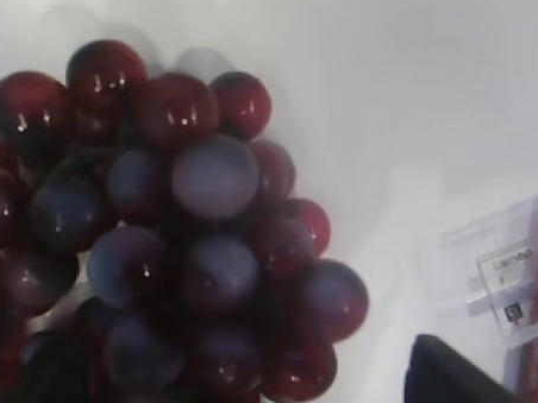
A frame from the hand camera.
the grape at pixel (214,181) width estimate:
1.8 cm.
